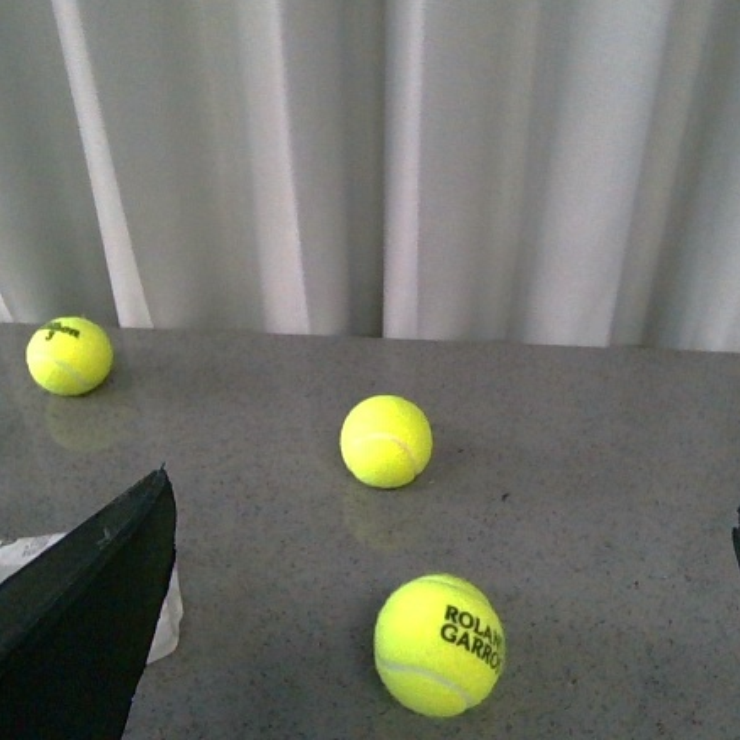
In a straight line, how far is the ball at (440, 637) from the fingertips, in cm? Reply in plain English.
Right now, the ball at (440, 637) is 25.3 cm from the gripper tips.
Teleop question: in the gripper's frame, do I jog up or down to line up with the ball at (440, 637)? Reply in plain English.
In the gripper frame, pointing straight at the ball at (440, 637) requires the gripper to move down.
